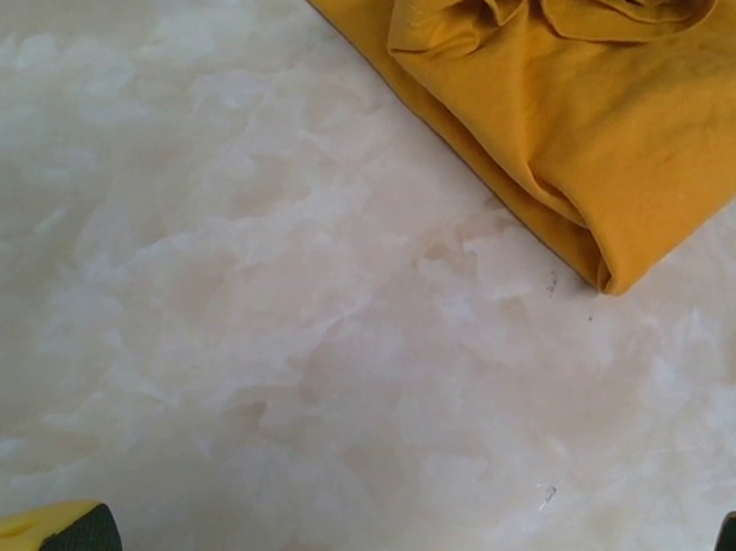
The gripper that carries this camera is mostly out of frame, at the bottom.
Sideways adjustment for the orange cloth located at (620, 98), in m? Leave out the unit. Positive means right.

0.085

